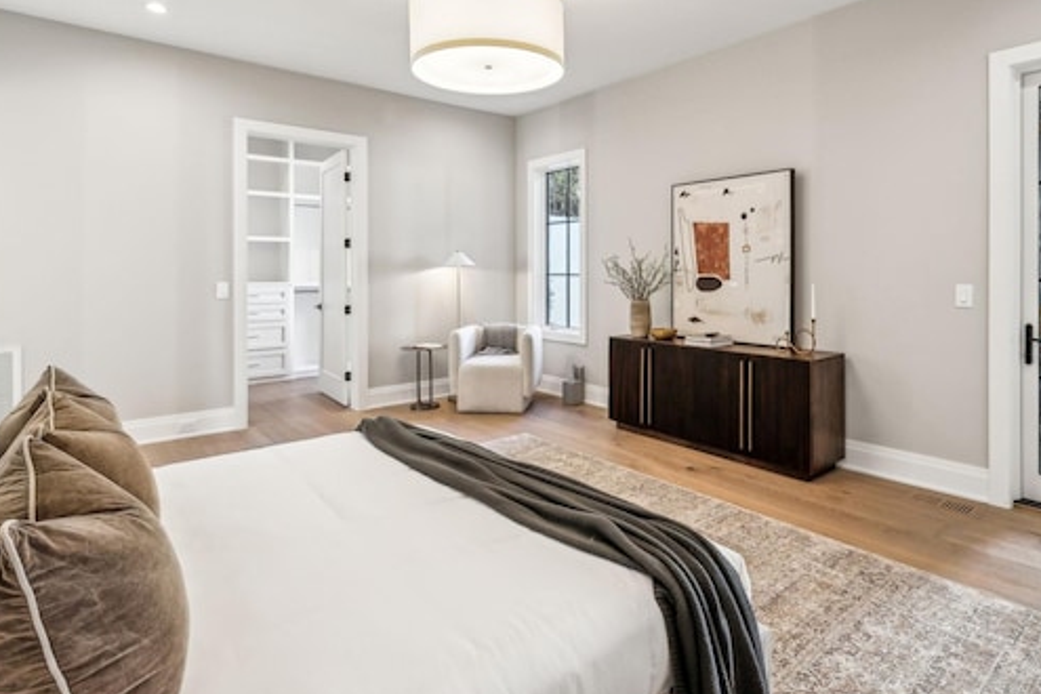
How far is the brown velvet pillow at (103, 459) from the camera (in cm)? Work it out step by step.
Edge pixels: (39, 412), (158, 495)
Real span ≈ 32.1 cm
Span in pixels = √((158 − 39)² + (495 − 412)²) = 145 px
Focal length ≈ 610 px
Distance from the camera = focal length × real span / span in pixels = 610 × 32.1 / 145 = 135.0 cm
